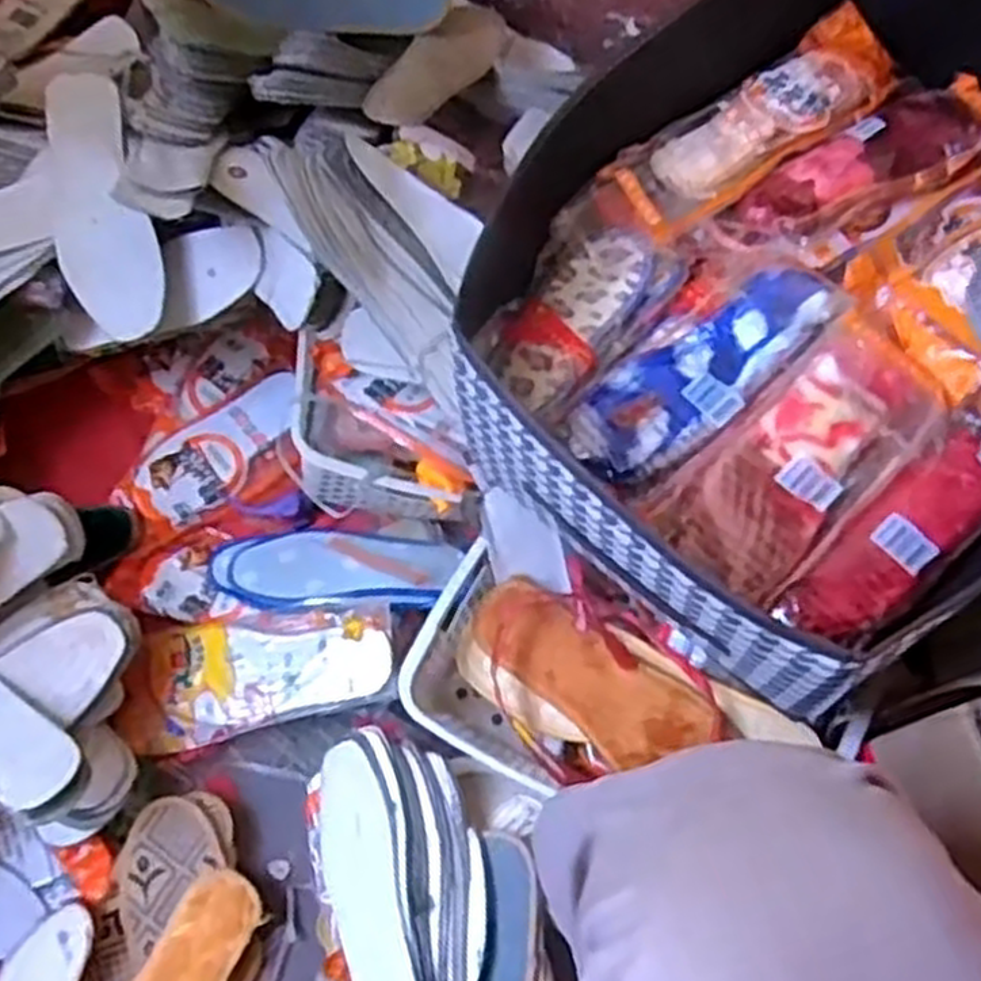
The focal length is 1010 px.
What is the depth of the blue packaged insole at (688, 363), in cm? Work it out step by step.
Endpoints: (588, 467), (814, 273)
True span ≈ 17.8 cm
Apparent span = √((814 − 588)² + (467 − 273)²) = 298 px
Distance from the camera = focal length × true span ÷ apparent span = 1010 × 17.8 ÷ 298 = 60.3 cm
